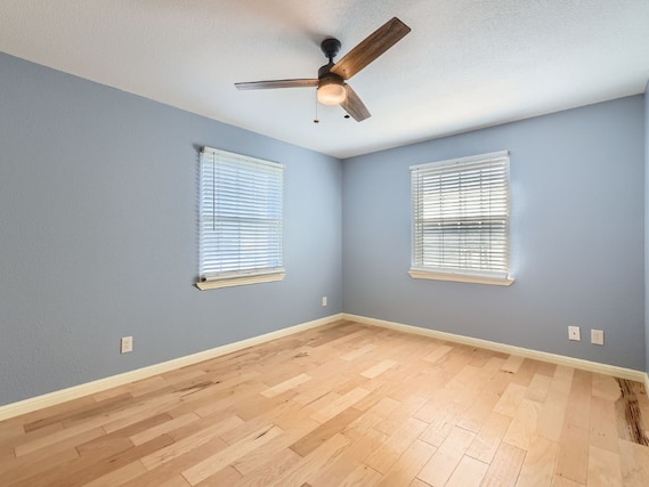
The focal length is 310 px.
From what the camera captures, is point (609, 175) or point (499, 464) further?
point (609, 175)

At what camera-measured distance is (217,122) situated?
10.0ft

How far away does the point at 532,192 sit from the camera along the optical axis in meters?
3.09

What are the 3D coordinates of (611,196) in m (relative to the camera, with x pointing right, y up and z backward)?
(2.40, 0.39, -2.74)

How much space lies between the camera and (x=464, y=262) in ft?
11.5

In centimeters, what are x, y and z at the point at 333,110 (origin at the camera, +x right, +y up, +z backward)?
(7, 120, -281)

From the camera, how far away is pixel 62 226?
2122 millimetres

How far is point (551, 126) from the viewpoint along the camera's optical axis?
301 cm

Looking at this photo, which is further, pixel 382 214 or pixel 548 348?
pixel 382 214

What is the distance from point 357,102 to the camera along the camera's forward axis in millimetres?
2058

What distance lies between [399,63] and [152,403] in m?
2.90

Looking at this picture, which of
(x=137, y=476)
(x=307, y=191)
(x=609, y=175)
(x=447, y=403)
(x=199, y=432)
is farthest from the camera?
(x=307, y=191)

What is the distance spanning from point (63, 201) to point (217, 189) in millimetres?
1221

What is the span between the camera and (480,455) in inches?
66.2

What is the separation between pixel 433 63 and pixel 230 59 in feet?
4.44

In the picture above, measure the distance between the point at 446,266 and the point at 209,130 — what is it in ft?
9.62

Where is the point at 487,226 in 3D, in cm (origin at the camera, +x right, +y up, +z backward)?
(168, 18, -333)

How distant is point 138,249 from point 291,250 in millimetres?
1725

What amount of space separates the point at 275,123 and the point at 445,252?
7.70ft

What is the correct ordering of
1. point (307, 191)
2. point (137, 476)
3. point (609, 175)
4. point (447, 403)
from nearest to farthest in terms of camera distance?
point (137, 476) < point (447, 403) < point (609, 175) < point (307, 191)

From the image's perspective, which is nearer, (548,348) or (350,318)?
(548,348)

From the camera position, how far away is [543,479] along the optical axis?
153cm

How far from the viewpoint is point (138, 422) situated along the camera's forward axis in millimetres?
1898
